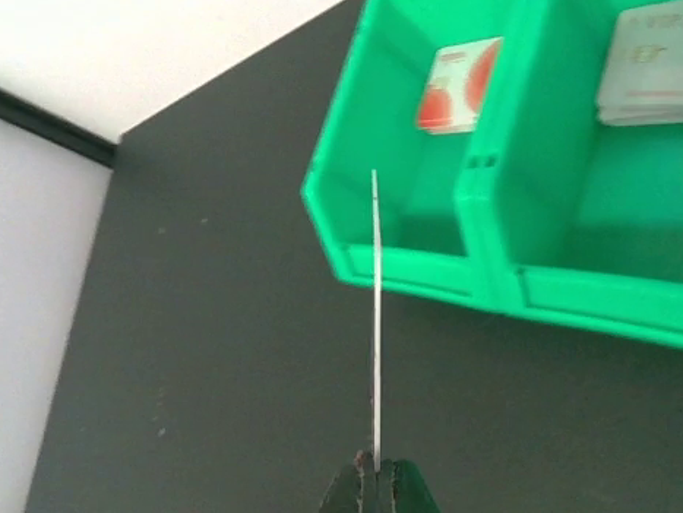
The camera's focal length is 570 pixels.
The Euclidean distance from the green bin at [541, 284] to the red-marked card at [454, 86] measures 0.166 metres.
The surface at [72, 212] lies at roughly 0.827 metres from the camera.
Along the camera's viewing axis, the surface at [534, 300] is 0.258 metres out.
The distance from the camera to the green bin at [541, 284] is 0.252 metres.
